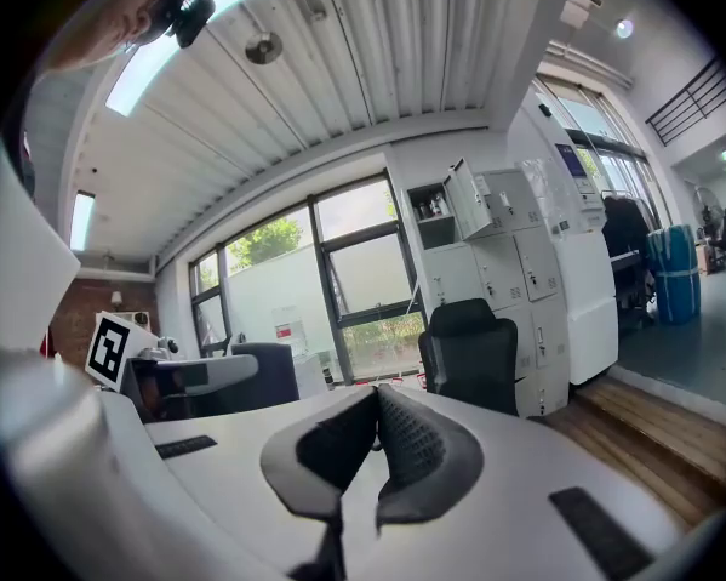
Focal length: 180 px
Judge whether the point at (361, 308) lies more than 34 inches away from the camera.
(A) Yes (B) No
(A) Yes

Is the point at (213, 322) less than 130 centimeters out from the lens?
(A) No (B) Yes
(A) No

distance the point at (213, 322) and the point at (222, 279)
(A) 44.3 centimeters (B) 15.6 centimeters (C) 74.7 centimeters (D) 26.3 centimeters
(C) 74.7 centimeters

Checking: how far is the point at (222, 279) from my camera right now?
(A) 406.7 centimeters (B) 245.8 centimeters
(B) 245.8 centimeters

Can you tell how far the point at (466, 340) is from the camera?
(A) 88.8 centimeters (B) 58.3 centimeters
(A) 88.8 centimeters

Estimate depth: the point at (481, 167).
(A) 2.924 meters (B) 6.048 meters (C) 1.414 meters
(C) 1.414 meters

